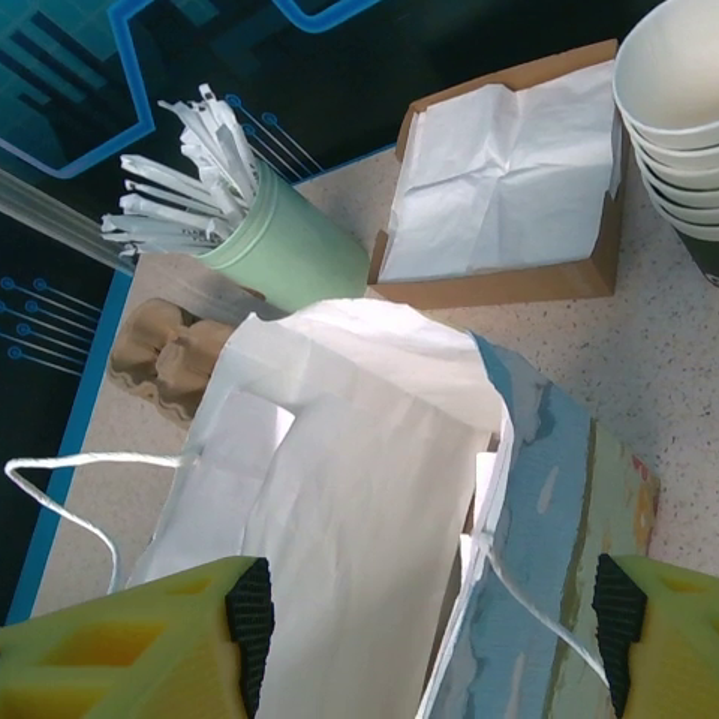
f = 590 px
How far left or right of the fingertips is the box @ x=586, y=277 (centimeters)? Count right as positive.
11.9
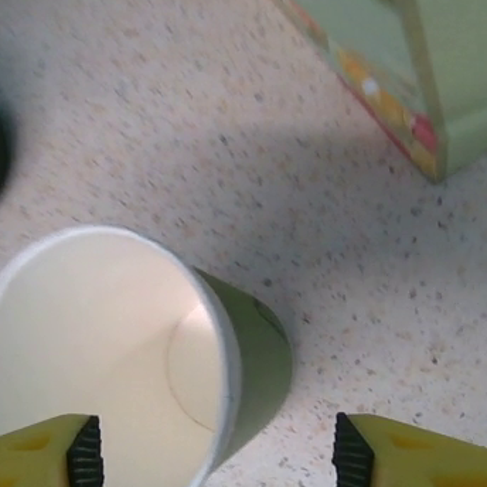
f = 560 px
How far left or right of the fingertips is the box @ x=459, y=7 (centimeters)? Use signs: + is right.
5.1
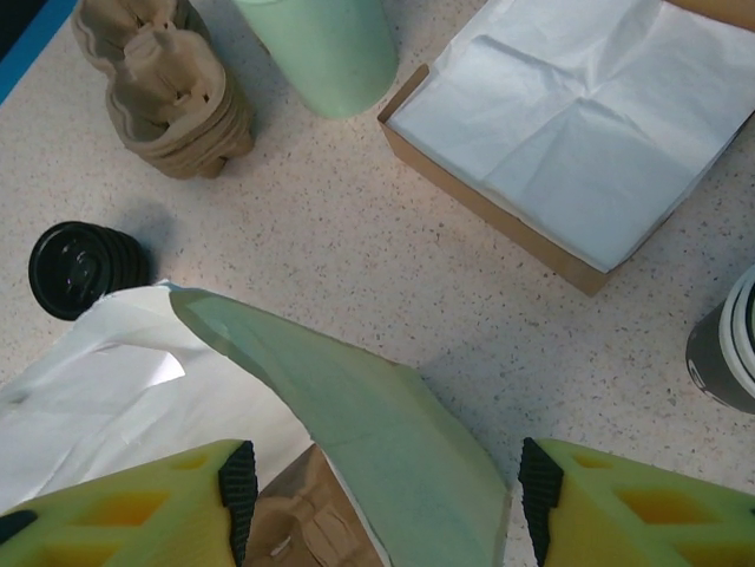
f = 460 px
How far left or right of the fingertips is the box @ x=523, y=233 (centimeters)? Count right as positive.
9.9
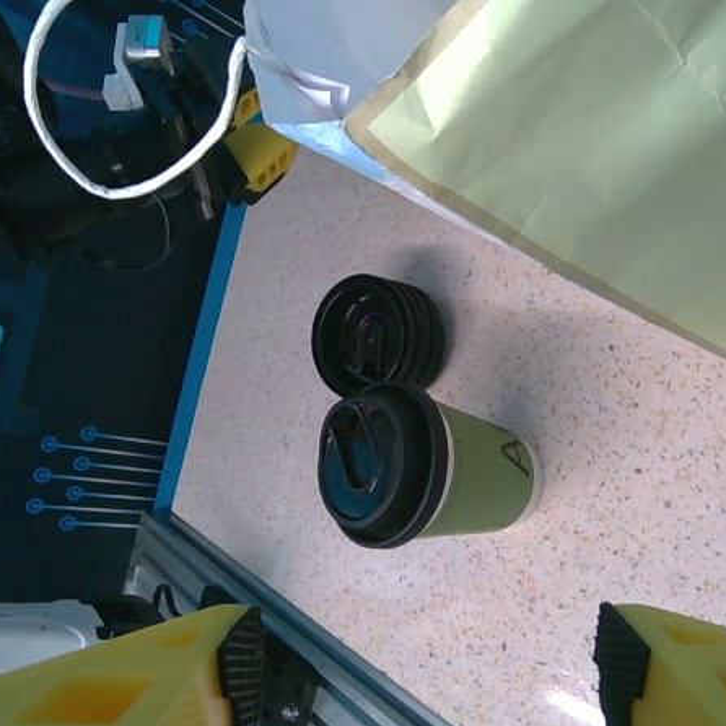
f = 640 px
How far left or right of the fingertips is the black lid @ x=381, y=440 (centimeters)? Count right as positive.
-2.1
